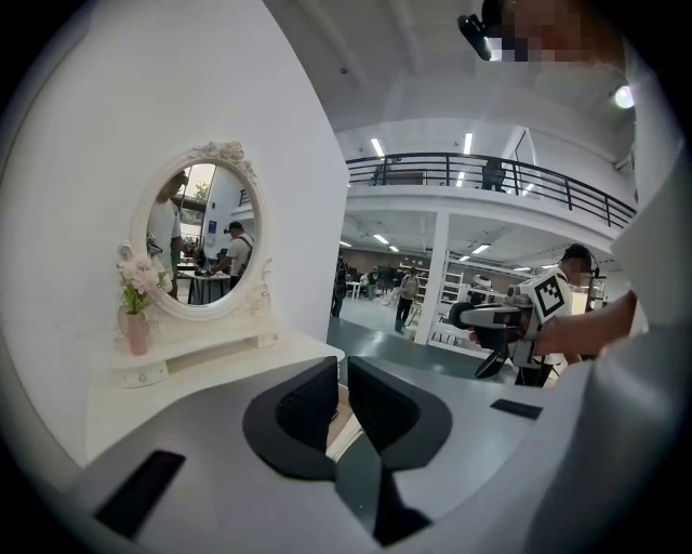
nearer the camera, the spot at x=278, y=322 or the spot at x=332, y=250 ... spot at x=278, y=322
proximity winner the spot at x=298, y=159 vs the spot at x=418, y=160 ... spot at x=298, y=159
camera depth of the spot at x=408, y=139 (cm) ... 340
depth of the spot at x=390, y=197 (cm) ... 296
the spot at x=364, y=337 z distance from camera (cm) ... 290
